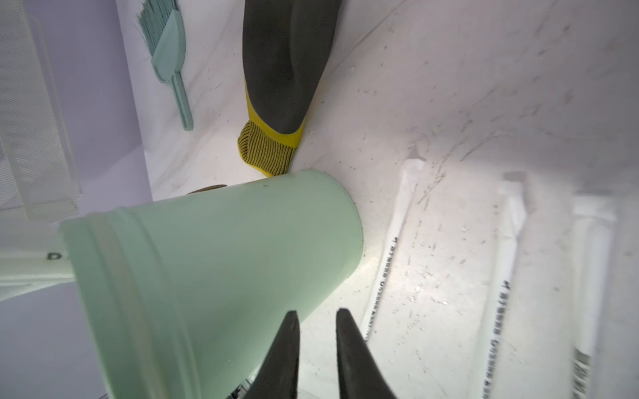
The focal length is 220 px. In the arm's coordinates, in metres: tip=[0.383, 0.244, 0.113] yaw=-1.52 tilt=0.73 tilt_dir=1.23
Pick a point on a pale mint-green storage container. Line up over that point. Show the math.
Pale mint-green storage container: at (194, 269)
Going straight down, the gripper lands at: (399, 247)
Error right in the picture ≈ -0.041 m
Error up in the picture ≈ 0.021 m, ignoring height (the point only appears below the landing spot because of the viewpoint)
Picture right, in the arm's axes = (cos(yaw), sin(yaw)) = (cos(-1.52), sin(-1.52)) = (0.051, -0.999)
Picture up, in the arm's axes = (-sin(yaw), cos(yaw)) = (0.999, 0.051)
Move = error right · picture right + error up · picture up = -0.041 · (0.051, -0.999) + 0.021 · (0.999, 0.051) = (0.019, 0.042) m
Target = tip + move = (0.383, 0.244) + (0.019, 0.042) = (0.402, 0.286) m
Length of the move = √(0.019² + 0.042²) = 0.046 m
Lined up before moving (within 0.02 m)? 0.046 ≥ 0.02, so no
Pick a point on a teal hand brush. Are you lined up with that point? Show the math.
Teal hand brush: at (160, 17)
Going straight down, the gripper lands at: (399, 247)
Error right in the picture ≈ -0.352 m
Error up in the picture ≈ 0.235 m
Picture right, in the arm's axes = (cos(yaw), sin(yaw)) = (cos(-1.52), sin(-1.52)) = (0.051, -0.999)
Picture up, in the arm's axes = (-sin(yaw), cos(yaw)) = (0.999, 0.051)
Move = error right · picture right + error up · picture up = -0.352 · (0.051, -0.999) + 0.235 · (0.999, 0.051) = (0.217, 0.364) m
Target = tip + move = (0.383, 0.244) + (0.217, 0.364) = (0.600, 0.608) m
Length of the move = √(0.217² + 0.364²) = 0.424 m
Lined up (within 0.02 m)? 0.424 ≥ 0.02, so no
